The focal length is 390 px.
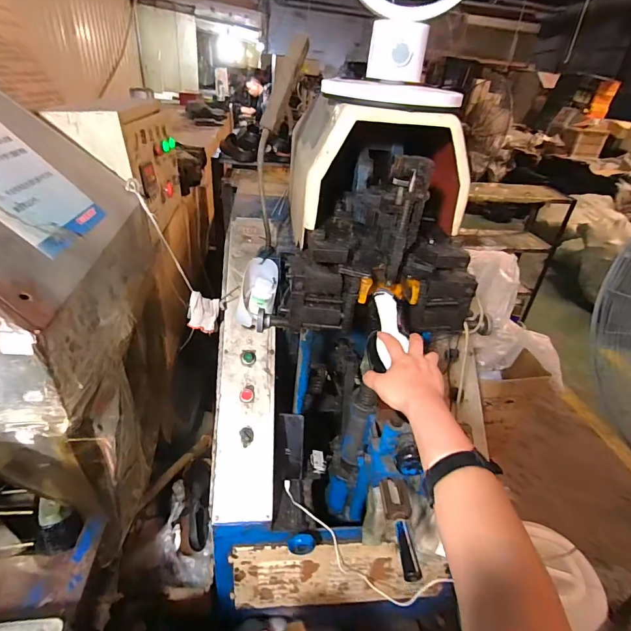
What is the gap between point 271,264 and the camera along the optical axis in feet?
2.974

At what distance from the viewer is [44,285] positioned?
49.3 centimetres

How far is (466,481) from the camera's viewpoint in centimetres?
39.6

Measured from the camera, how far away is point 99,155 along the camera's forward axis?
80.3 centimetres

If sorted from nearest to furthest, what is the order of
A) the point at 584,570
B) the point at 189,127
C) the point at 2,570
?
the point at 2,570 → the point at 584,570 → the point at 189,127

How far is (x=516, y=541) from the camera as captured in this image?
342 mm

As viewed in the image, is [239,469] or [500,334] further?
[500,334]

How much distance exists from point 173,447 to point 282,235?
816 millimetres

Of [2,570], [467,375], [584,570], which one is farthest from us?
[584,570]

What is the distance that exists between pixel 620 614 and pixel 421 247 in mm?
1443

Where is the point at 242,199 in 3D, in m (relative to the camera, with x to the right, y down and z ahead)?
(-0.211, -0.338, 1.131)

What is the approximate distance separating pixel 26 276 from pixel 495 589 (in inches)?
23.37

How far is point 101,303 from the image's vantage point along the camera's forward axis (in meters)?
0.614

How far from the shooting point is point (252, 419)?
89.1 cm

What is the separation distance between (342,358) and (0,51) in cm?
195.3

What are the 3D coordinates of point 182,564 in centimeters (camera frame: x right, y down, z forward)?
(-34.4, 64.5, 100.7)

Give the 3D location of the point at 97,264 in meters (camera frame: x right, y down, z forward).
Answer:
(-0.342, -0.081, 0.611)

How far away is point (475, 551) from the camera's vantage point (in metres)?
0.349

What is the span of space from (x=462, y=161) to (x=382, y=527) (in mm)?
768

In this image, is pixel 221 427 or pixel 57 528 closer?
pixel 57 528

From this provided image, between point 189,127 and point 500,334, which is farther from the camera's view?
point 189,127

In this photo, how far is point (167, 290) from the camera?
3.400ft

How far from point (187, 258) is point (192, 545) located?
0.894m
